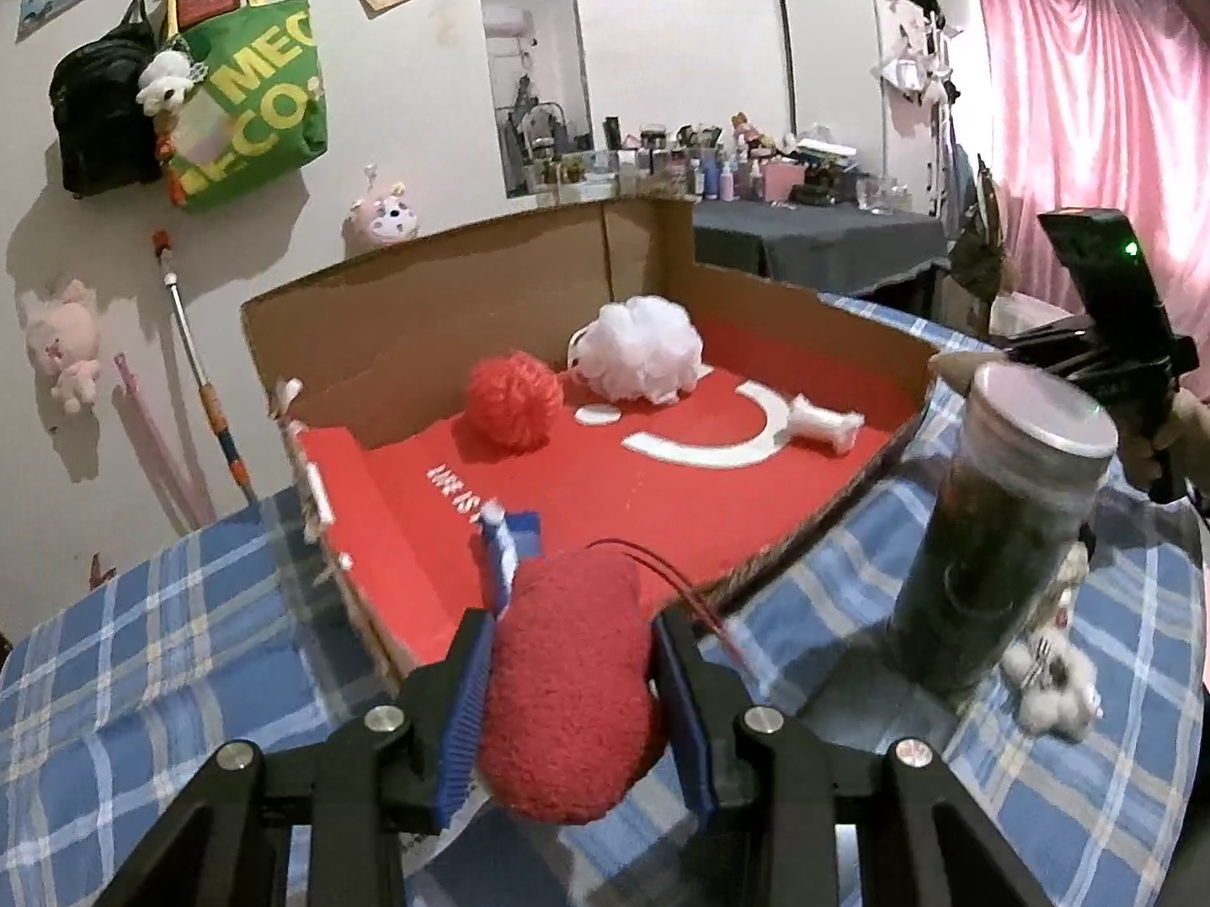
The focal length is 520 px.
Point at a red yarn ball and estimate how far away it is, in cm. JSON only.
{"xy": [512, 407], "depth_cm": 31.0}
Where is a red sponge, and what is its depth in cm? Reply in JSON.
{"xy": [573, 730], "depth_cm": 9.2}
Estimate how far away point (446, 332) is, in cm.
35.3
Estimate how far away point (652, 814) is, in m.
0.15
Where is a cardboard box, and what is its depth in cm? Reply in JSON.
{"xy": [381, 338], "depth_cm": 32.6}
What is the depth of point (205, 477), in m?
0.99
